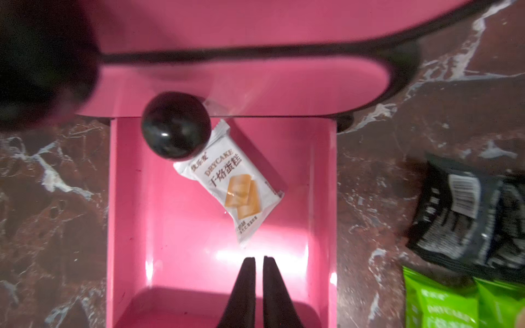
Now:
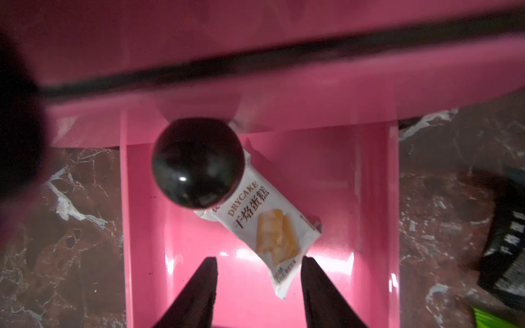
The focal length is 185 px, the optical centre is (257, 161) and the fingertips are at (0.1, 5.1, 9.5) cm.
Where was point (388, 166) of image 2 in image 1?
[330, 146]
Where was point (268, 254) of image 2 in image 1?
[234, 209]
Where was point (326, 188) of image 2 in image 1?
[288, 163]
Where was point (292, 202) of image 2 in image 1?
[261, 174]
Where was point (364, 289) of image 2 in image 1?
[315, 248]
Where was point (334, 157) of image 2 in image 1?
[297, 140]
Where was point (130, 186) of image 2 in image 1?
[118, 152]
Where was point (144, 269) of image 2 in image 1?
[126, 233]
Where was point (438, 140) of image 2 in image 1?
[382, 132]
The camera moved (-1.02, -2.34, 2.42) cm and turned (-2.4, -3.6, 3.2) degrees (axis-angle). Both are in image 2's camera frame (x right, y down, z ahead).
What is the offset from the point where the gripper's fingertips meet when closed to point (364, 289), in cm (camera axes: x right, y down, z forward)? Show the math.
In image 1: (315, 248)
Lens distortion: small
Without the rotation = (315, 248) rotated by (2.4, 3.6, -3.2) degrees = (331, 237)
Parallax in y = 237 - 289 = -52 px
Pixels from centre = 237 - 161 = 76 px
Depth = (focal length · move down - pixels from centre · move ahead) / parallax = (185 · (-2.34) - 76 · 2.42) / (-52) = (-432.9 - 183.92) / (-52) = -616.82 / (-52) = 11.9 cm
Right of the camera ≈ 6.9 cm
Down from the camera ≈ 7.7 cm
From the fingertips = (right, down, depth) - fingertips = (6.9, 7.7, 11.9) - (0.1, 5.1, 9.5) = (6.8, 2.6, 2.4) cm
Between the fingers? no
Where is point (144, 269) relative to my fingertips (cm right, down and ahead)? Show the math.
In image 1: (126, 233)
Lens distortion: small
Without the rotation = (126, 233) rotated by (2.4, 3.6, -3.2) degrees = (148, 228)
Parallax in y = 228 - 269 = -41 px
Pixels from centre = 228 - 161 = 67 px
Depth = (focal length · move down - pixels from centre · move ahead) / parallax = (185 · (-2.34) - 67 · 2.42) / (-41) = (-432.9 - 162.14) / (-41) = -595.04 / (-41) = 14.5 cm
Right of the camera ≈ -8.9 cm
Down from the camera ≈ 7.9 cm
From the fingertips = (right, down, depth) - fingertips = (-8.9, 7.9, 14.5) - (0.1, 5.1, 9.5) = (-9.0, 2.8, 5.0) cm
Between the fingers? no
